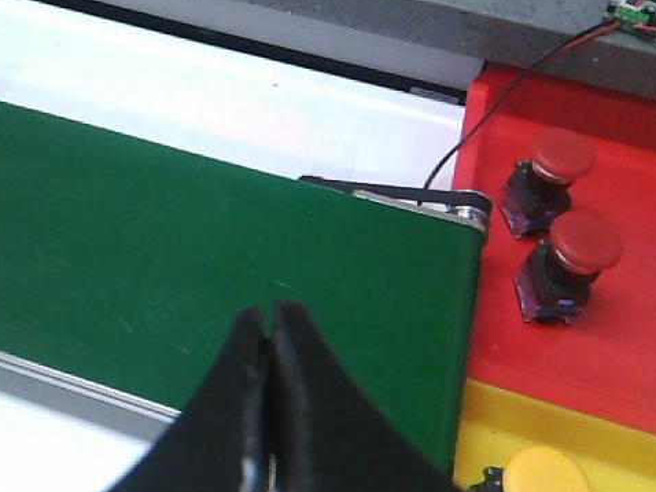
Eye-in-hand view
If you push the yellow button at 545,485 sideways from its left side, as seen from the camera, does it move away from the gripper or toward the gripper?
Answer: away from the gripper
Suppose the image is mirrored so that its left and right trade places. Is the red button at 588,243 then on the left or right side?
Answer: left
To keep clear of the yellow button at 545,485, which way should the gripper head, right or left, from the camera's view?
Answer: left
